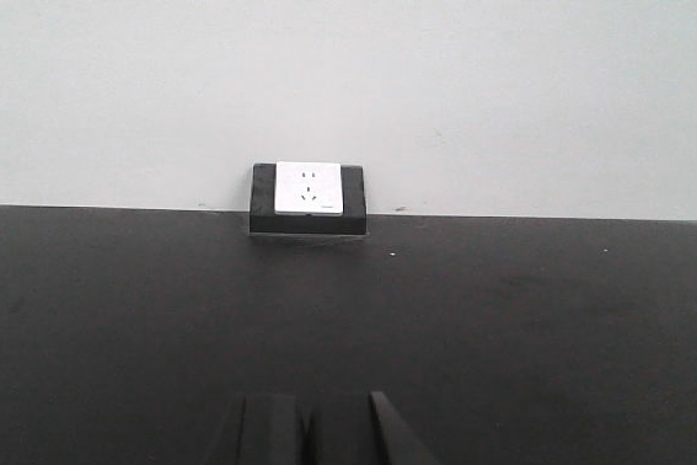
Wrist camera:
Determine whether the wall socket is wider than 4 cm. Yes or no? Yes.
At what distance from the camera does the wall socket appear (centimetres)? 77.1
